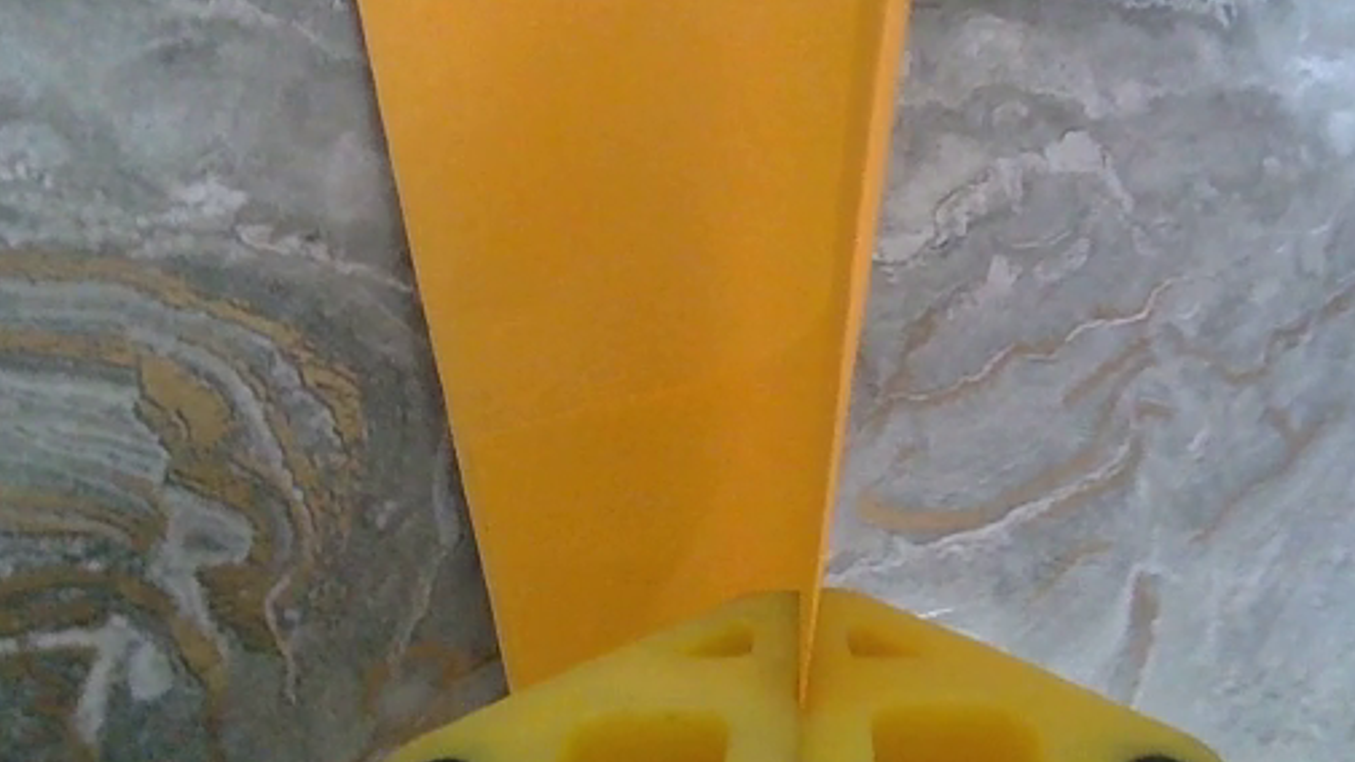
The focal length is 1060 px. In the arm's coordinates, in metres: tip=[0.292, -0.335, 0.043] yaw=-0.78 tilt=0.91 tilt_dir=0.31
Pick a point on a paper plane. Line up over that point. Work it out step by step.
Paper plane: at (631, 122)
Going straight down, the gripper lands at: (672, 646)
Offset right in the picture ≈ -0.009 m
Offset up in the picture ≈ 0.059 m
Picture right, in the arm's axes = (cos(yaw), sin(yaw)) = (cos(-0.78), sin(-0.78)) = (0.711, -0.703)
Picture up, in the arm's axes = (-sin(yaw), cos(yaw)) = (0.703, 0.711)
Move = offset right × picture right + offset up × picture up = -0.009 × (0.711, -0.703) + 0.059 × (0.703, 0.711) = (0.035, 0.048) m
Target = tip + move = (0.292, -0.335) + (0.035, 0.048) = (0.327, -0.287) m
Distance to move = √(0.035² + 0.048²) = 0.059 m
Lined up before moving (within 0.02 m)? 0.059 ≥ 0.02, so no
